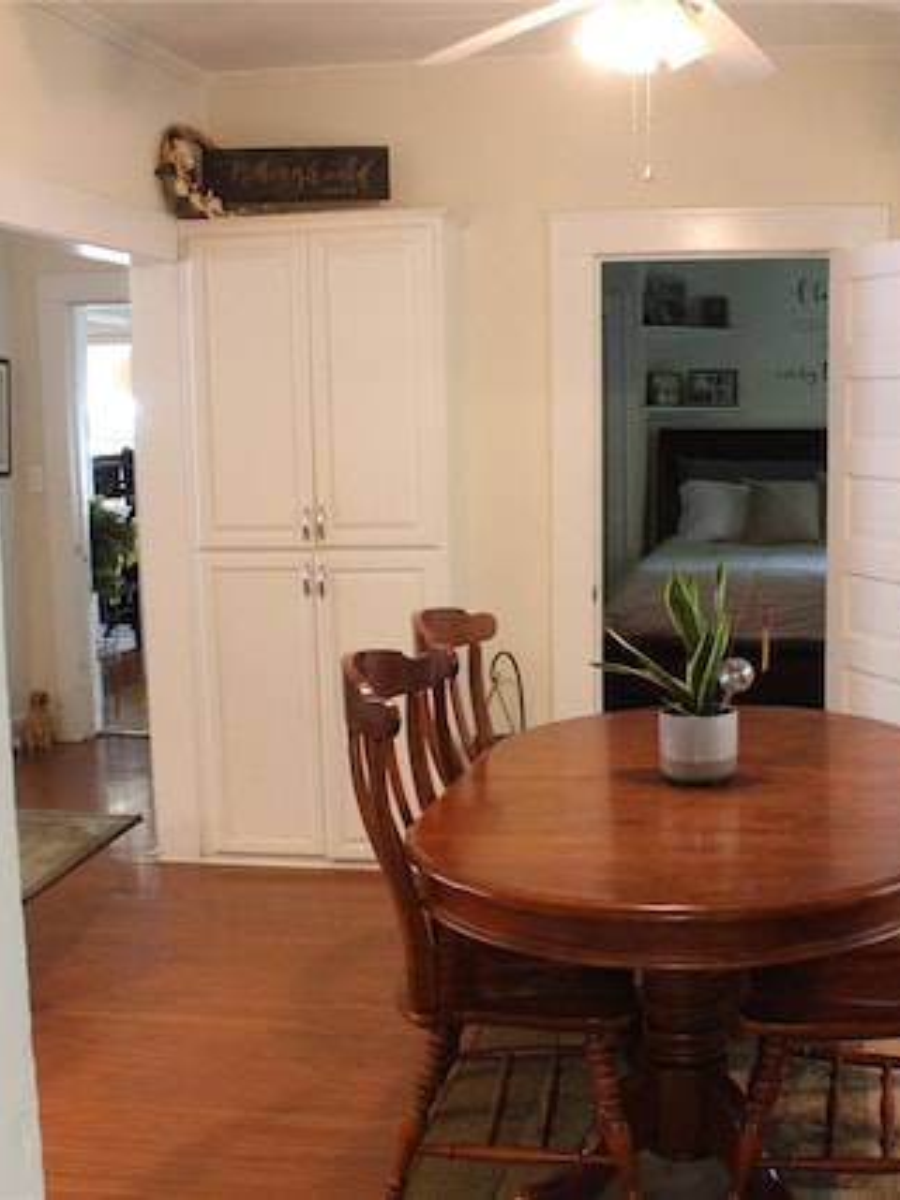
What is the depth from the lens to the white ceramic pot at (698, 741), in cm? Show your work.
Opposite edges: (658, 746), (739, 746)
True size across the view ≈ 14.9 cm
Size in the image = 739 - 658 = 81 px
Focal length ≈ 1360 px
Depth = focal length · true size / size in the image = 1360 · 14.9 / 81 = 250.2 cm
